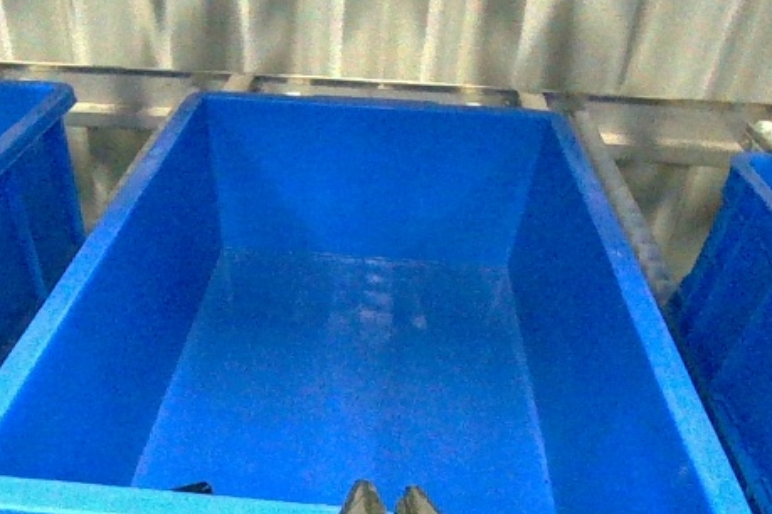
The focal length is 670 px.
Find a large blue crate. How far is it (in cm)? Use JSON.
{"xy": [322, 296], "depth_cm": 69.8}
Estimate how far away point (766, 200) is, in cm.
51.2
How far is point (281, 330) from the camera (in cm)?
65.4
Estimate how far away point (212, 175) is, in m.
0.708
